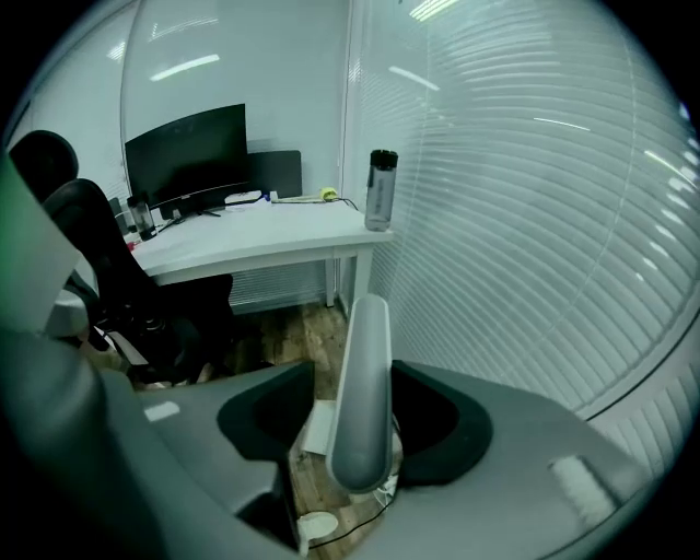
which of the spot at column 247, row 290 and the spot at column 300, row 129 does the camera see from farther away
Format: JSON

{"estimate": "spot at column 247, row 290"}

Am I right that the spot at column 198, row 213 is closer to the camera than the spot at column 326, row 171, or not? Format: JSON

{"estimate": true}

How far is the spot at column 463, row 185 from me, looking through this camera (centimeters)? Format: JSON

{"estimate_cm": 27.3}

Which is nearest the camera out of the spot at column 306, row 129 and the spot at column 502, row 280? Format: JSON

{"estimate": "spot at column 502, row 280"}

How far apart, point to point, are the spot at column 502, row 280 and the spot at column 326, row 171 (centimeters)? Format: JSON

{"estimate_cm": 94.4}

